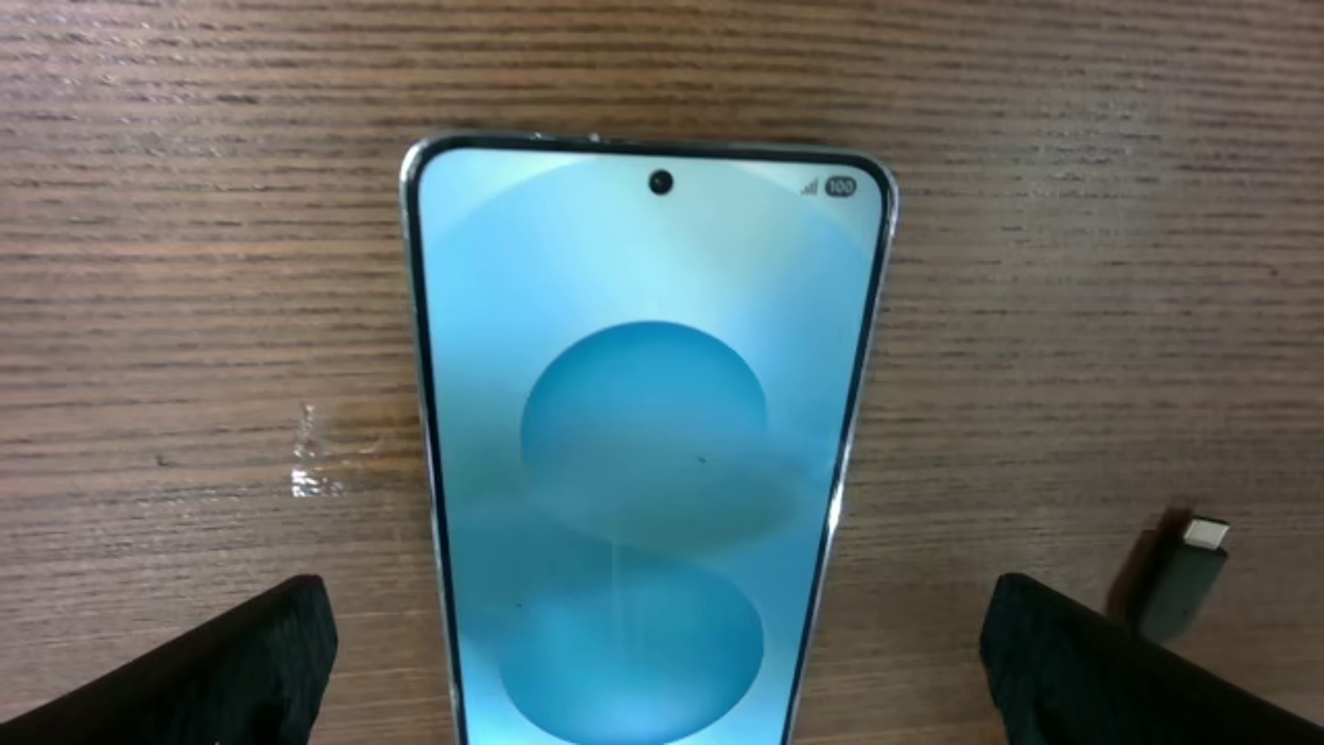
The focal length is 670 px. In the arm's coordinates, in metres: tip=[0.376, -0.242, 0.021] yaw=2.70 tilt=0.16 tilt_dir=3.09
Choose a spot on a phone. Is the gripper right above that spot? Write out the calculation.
Phone: pixel (646, 276)
Where the gripper would land: (639, 526)
Offset right in the picture ≈ 0.001 m
Offset up in the picture ≈ 0.044 m
Picture right, in the arm's axes = (cos(yaw), sin(yaw)) = (cos(2.70), sin(2.70)) = (-0.904, 0.427)
Picture up, in the arm's axes = (-sin(yaw), cos(yaw)) = (-0.427, -0.904)
Move = offset right * picture right + offset up * picture up = 0.001 * (-0.904, 0.427) + 0.044 * (-0.427, -0.904) = (-0.020, -0.039) m
New position = tip + move = (0.376, -0.242) + (-0.020, -0.039) = (0.356, -0.281) m
Length of the move = sqrt((-0.020)^2 + (-0.039)^2) = 0.044 m
Lined up (within 0.02 m)? 0.044 >= 0.02, so no
